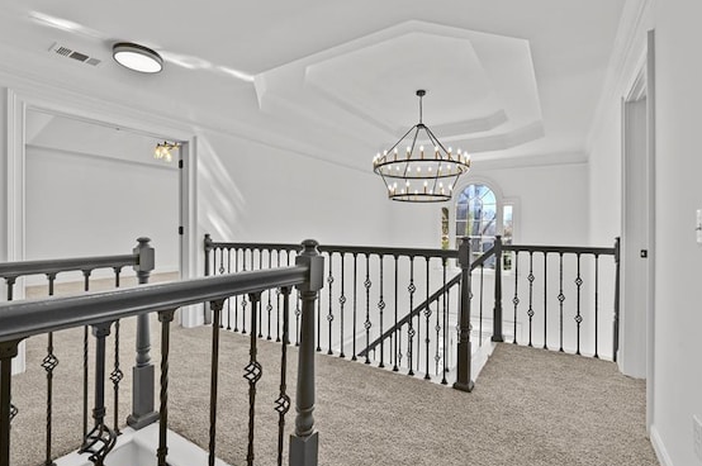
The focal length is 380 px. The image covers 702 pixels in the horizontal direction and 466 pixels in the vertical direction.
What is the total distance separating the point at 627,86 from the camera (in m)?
2.49

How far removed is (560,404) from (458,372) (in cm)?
63

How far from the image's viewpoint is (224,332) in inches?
162

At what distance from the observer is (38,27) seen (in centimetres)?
269

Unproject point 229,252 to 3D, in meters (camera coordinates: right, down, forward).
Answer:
(-1.29, 0.21, 4.22)

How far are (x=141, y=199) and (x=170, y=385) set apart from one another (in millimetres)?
6752

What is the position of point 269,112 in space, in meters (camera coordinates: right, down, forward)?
(-0.95, -1.42, 4.54)

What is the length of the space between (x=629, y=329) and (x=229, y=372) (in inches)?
114

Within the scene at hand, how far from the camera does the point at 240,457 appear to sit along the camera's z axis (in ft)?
6.11

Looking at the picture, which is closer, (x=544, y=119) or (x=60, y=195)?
(x=544, y=119)

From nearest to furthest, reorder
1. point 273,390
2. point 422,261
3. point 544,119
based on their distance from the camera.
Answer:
point 273,390
point 544,119
point 422,261

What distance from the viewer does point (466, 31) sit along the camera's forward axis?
271 centimetres

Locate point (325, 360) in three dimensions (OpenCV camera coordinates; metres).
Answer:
(-0.20, 1.04, 3.19)

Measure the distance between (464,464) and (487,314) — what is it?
18.1 ft

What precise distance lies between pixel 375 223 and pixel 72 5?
18.2ft

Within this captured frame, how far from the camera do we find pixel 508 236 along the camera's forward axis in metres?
6.69

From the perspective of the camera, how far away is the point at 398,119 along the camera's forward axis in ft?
18.3

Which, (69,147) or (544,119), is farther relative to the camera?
(69,147)

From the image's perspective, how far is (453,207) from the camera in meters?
7.35

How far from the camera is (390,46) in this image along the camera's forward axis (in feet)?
11.1

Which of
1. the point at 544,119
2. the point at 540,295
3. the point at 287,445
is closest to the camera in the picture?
the point at 287,445

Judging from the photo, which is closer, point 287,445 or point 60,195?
point 287,445

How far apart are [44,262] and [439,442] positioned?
2007 mm
